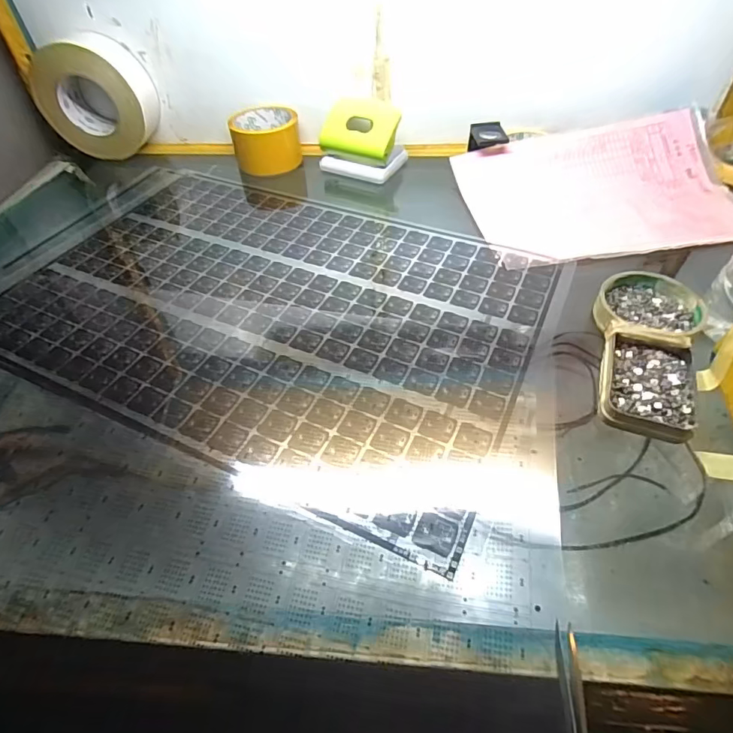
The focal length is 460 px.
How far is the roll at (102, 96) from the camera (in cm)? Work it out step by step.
Opposite edges: (31, 97), (159, 97)
Actual size ≈ 17.3 cm
Apparent size = 159 - 31 = 128 px
Depth = focal length * actual size / apparent size = 460 * 17.3 / 128 = 62.2 cm
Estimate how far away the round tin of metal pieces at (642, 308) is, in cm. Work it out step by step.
Opposite edges: (593, 303), (706, 309)
Actual size ≈ 9.8 cm
Apparent size = sqrt((706 - 593)^2 + (309 - 303)^2) = 113 px
Depth = focal length * actual size / apparent size = 460 * 9.8 / 113 = 39.9 cm
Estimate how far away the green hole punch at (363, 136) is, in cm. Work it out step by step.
Opposite edges: (321, 157), (408, 157)
Actual size ≈ 11.5 cm
Apparent size = 408 - 321 = 87 px
Depth = focal length * actual size / apparent size = 460 * 11.5 / 87 = 60.8 cm
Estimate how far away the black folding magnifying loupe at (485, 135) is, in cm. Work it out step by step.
Opposite edges: (467, 146), (508, 138)
Actual size ≈ 5.4 cm
Apparent size = sqrt((508 - 467)^2 + (146 - 138)^2) = 42 px
Depth = focal length * actual size / apparent size = 460 * 5.4 / 42 = 59.1 cm
